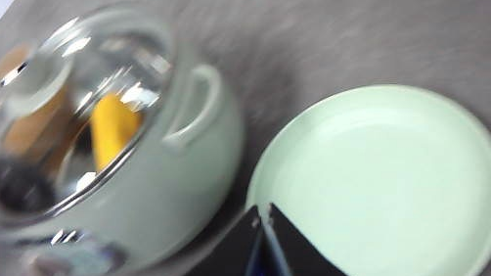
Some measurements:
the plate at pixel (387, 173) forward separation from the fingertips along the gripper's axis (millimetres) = 212
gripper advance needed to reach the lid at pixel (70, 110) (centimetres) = 34
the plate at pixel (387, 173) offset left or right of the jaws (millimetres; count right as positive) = 103
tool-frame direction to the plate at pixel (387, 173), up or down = down
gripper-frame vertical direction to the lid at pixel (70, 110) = down
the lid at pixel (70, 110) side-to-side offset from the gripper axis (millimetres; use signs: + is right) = -208
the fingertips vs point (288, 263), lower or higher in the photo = higher
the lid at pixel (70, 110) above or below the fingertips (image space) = above
